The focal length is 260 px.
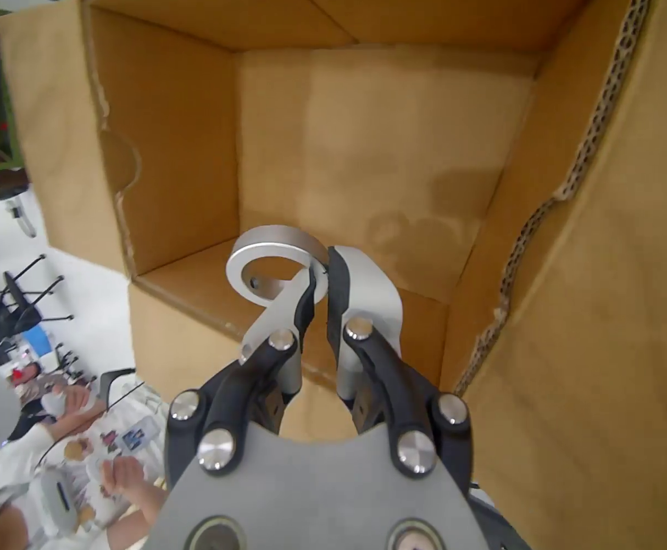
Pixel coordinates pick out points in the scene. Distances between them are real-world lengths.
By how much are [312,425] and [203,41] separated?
0.365 m

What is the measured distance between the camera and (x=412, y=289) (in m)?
0.293

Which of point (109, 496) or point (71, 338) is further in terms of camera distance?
point (71, 338)

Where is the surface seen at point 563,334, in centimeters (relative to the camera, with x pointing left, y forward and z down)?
(-8.4, 9.3, 2.2)

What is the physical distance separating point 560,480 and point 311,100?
32.8 centimetres

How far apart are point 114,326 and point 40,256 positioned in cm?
129.1

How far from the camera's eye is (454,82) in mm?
202

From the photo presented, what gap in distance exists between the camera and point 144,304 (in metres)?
0.254

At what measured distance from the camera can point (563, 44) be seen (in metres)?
0.131

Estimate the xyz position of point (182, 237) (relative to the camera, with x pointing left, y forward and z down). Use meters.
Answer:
(0.183, 0.304, -0.045)

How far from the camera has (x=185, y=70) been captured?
9.29 inches

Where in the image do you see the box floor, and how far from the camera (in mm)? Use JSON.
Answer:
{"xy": [370, 153], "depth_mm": 255}

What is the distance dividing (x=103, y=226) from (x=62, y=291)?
3248mm

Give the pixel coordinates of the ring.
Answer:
[276,259]

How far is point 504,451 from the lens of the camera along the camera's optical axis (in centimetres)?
11.9

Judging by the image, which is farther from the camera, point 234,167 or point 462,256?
point 234,167

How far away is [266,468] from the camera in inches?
2.12

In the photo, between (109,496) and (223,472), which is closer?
(223,472)

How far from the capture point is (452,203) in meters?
0.240
